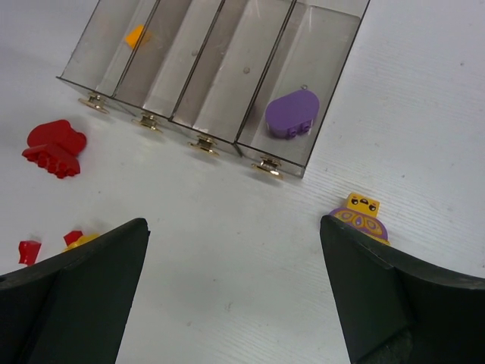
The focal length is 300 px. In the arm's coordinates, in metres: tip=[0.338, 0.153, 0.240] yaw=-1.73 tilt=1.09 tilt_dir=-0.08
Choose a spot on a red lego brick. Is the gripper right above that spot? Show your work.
Red lego brick: pixel (29, 248)
Going straight down, the gripper lands at: (267, 236)
Error right in the image: about -0.313 m
Error up in the image: about -0.011 m
Image right, in the arm's axes = (cos(yaw), sin(yaw)) = (cos(-1.73), sin(-1.73)) = (-0.159, -0.987)
Image up, in the arm's axes = (-sin(yaw), cos(yaw)) = (0.987, -0.159)
Move = error right * image right + error up * image up = -0.313 * (-0.159, -0.987) + (-0.011) * (0.987, -0.159) = (0.039, 0.311) m
Target = tip + move = (0.338, 0.153) + (0.039, 0.311) = (0.377, 0.464) m
Length of the move = sqrt(0.039^2 + 0.311^2) = 0.313 m
Lined up (within 0.02 m)? 0.313 >= 0.02, so no
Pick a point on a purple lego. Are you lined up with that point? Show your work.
Purple lego: pixel (292, 113)
Going straight down, the gripper lands at: (267, 236)
Error right in the image: about 0.035 m
Error up in the image: about 0.136 m
Image right, in the arm's axes = (cos(yaw), sin(yaw)) = (cos(-1.73), sin(-1.73)) = (-0.159, -0.987)
Image up, in the arm's axes = (-sin(yaw), cos(yaw)) = (0.987, -0.159)
Move = error right * image right + error up * image up = 0.035 * (-0.159, -0.987) + 0.136 * (0.987, -0.159) = (0.129, -0.056) m
Target = tip + move = (0.338, 0.153) + (0.129, -0.056) = (0.467, 0.097) m
Length of the move = sqrt(0.129^2 + (-0.056)^2) = 0.141 m
Lined up (within 0.02 m)? 0.141 >= 0.02, so no
